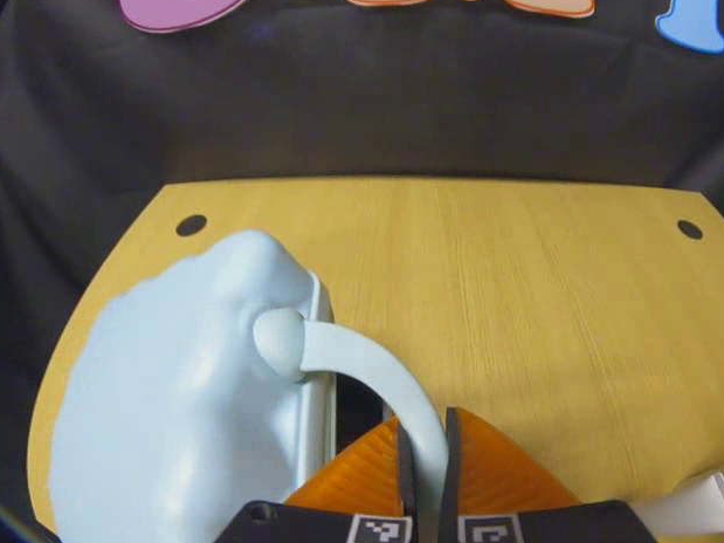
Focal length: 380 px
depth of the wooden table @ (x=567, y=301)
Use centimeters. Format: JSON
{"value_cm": 39.4}
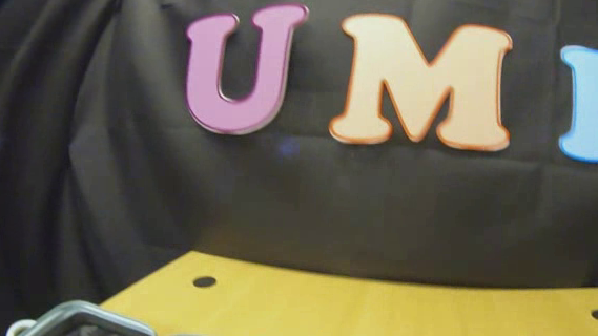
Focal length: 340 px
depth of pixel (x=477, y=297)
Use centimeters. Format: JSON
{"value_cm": 52.0}
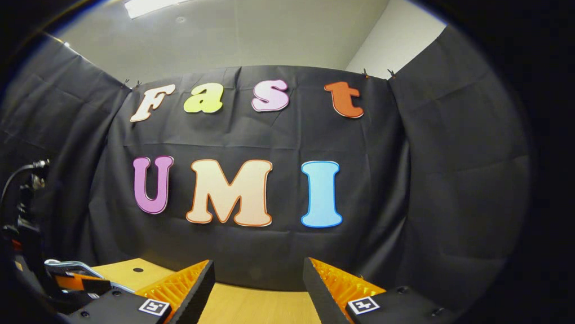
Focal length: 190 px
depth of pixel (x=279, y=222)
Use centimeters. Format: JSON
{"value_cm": 68.3}
